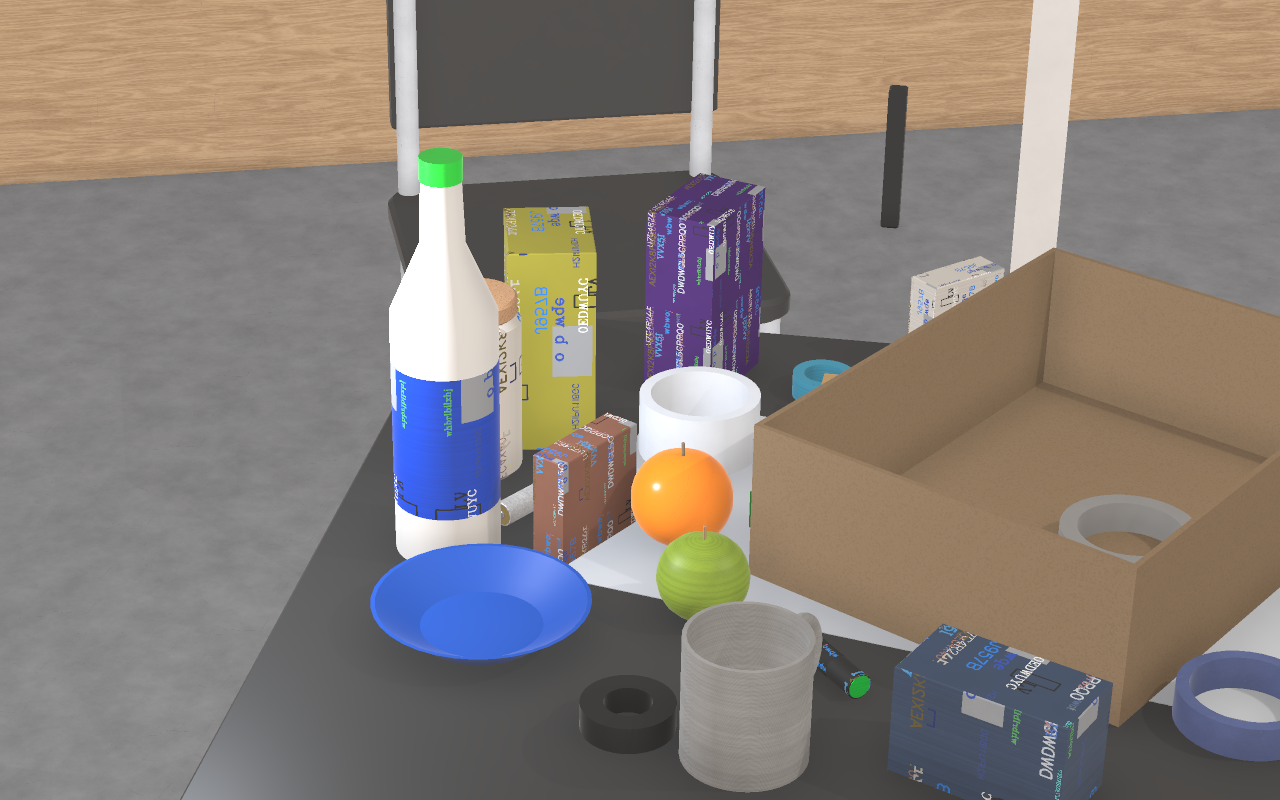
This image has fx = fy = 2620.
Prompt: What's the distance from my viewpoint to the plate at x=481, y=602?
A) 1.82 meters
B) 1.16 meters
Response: A

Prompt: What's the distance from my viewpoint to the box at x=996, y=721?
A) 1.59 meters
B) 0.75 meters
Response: A

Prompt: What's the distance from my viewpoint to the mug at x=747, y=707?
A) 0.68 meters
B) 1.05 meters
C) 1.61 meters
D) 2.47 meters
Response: C

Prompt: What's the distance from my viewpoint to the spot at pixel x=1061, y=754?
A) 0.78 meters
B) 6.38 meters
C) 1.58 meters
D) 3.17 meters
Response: C

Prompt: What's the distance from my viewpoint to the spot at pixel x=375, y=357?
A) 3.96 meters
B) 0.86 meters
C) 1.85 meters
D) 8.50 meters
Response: A

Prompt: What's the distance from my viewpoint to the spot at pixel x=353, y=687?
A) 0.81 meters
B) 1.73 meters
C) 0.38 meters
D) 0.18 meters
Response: B

